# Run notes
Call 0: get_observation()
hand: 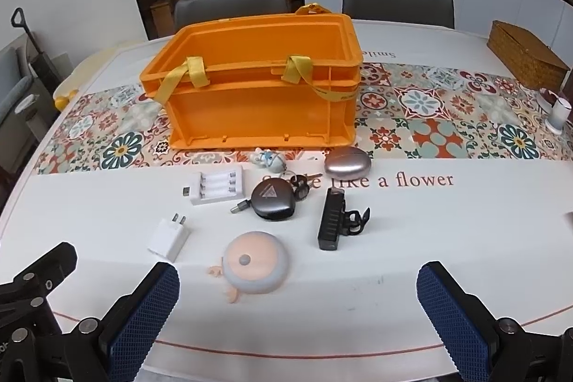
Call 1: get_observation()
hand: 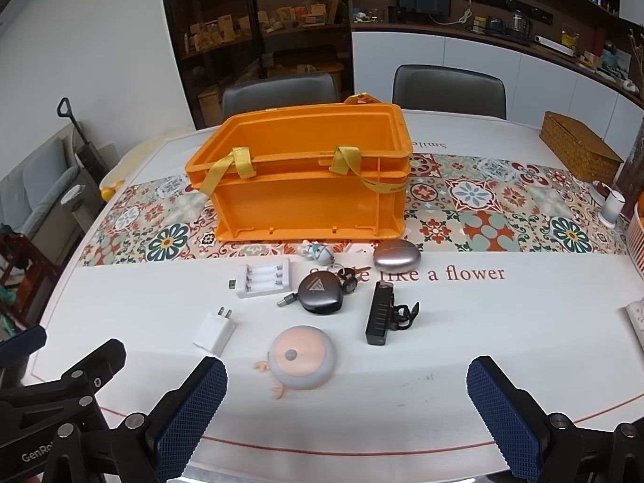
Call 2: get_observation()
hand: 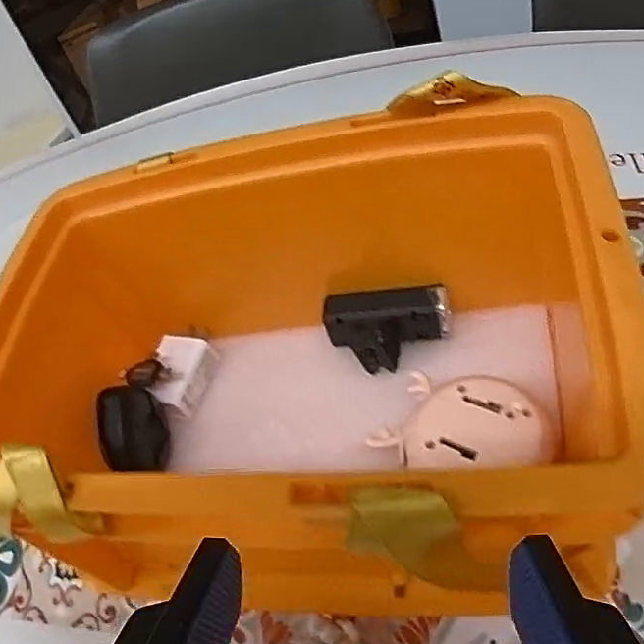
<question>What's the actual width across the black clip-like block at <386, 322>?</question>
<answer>Maybe 4.7 centimetres.</answer>
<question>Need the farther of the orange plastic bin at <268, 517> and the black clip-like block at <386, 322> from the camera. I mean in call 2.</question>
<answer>The black clip-like block, I'd say.</answer>
